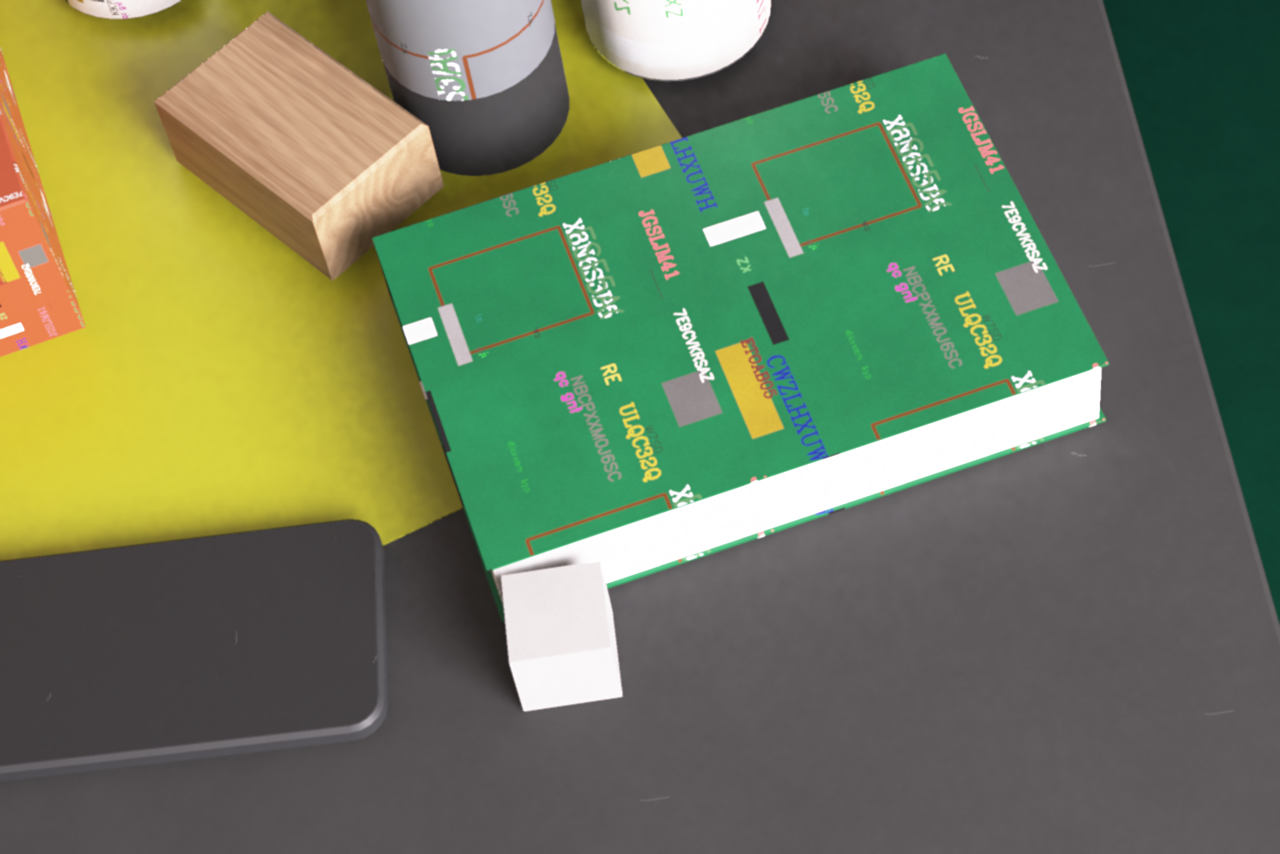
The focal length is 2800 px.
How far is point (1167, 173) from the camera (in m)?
1.848
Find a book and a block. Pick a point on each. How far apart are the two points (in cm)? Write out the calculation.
Book: at (739, 330), depth: about 87.7 cm
Block: at (300, 144), depth: about 93.6 cm
Offset across the image: about 15.8 cm
Depth offset = 93.6 - 87.7 = 5.9 cm
Distance = sqrt(offset across the image^2 + depth offset^2) = sqrt(15.8^2 + 5.9^2) = 16.9 cm
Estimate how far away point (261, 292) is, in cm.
94.7
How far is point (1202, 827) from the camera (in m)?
0.802
